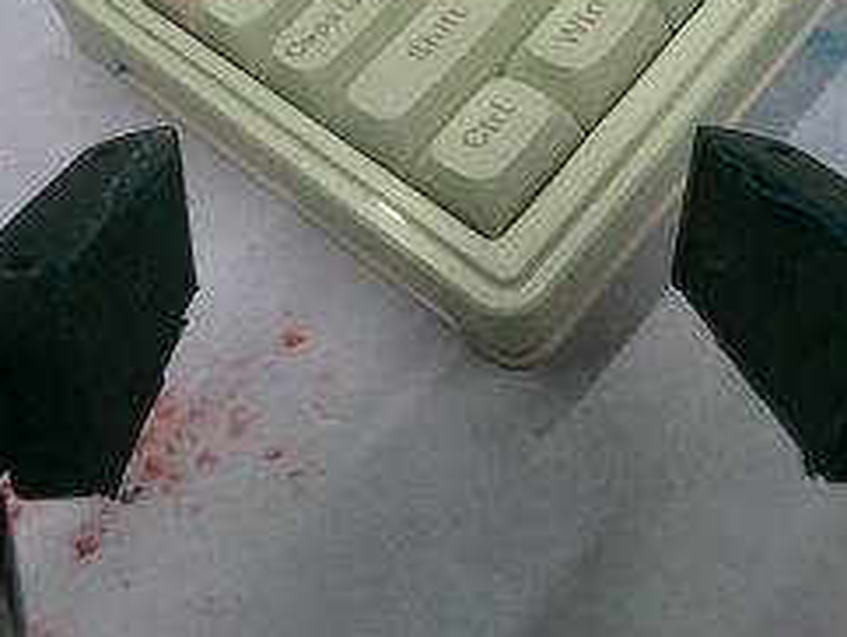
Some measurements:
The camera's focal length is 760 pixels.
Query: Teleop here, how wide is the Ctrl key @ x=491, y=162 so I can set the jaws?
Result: 2.2 centimetres
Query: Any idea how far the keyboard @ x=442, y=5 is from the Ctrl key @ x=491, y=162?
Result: 3.3 centimetres
